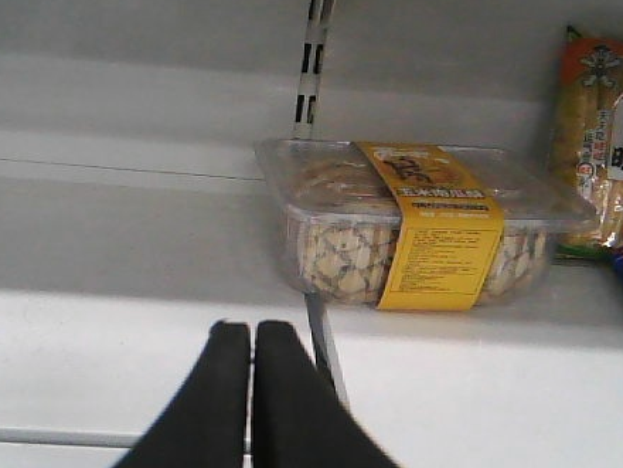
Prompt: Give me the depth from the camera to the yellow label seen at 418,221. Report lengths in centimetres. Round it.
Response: Approximately 49 cm.

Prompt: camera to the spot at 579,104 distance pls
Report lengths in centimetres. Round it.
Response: Approximately 64 cm.

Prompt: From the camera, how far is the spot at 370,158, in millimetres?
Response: Approximately 571 mm.

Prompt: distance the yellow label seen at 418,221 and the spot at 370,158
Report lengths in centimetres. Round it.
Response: Approximately 10 cm.

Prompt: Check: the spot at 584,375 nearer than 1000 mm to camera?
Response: Yes.

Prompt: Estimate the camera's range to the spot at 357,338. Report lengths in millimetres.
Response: Approximately 501 mm.

